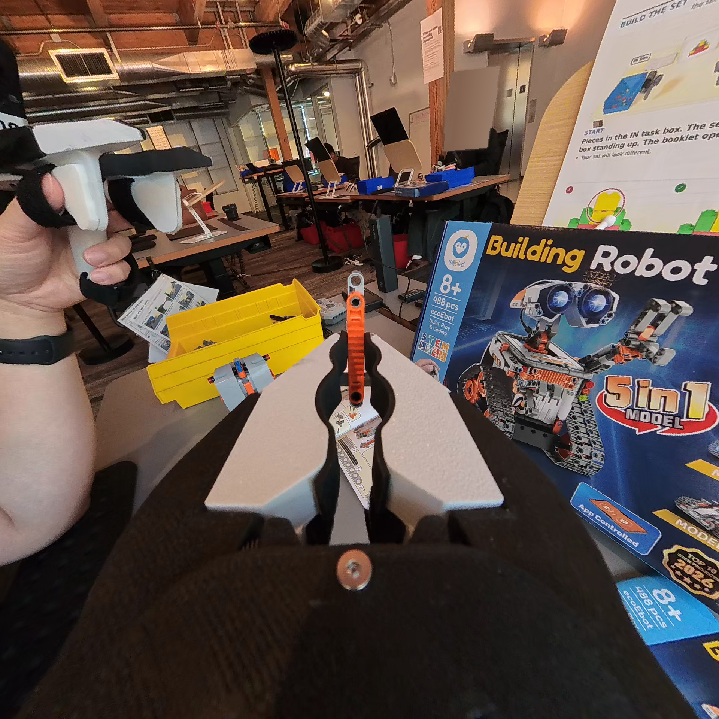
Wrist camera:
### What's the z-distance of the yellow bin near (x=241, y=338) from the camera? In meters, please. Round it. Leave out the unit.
0.49

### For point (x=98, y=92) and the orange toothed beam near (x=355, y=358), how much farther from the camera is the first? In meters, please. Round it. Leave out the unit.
4.76

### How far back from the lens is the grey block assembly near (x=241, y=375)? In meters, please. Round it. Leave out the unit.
0.37

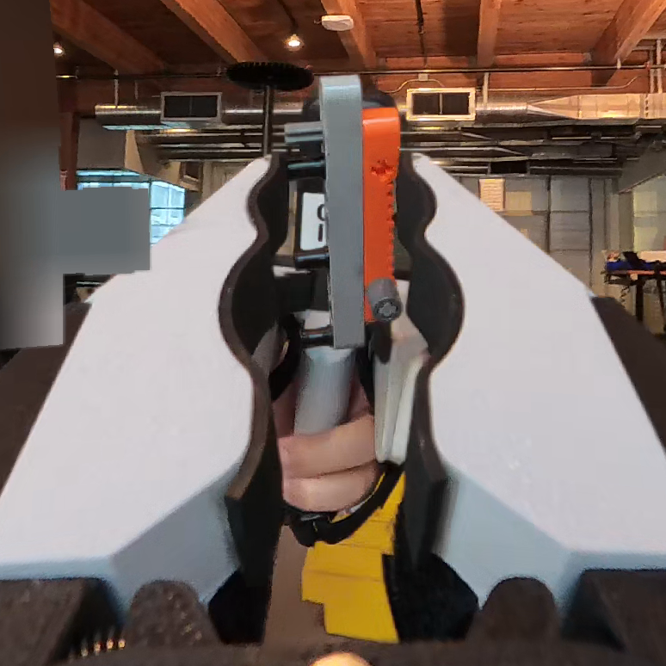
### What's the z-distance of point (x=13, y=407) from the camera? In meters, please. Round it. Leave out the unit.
0.08

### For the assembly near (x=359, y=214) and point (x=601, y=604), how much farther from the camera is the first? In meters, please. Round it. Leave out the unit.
0.08

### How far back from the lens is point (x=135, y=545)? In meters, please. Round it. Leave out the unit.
0.07

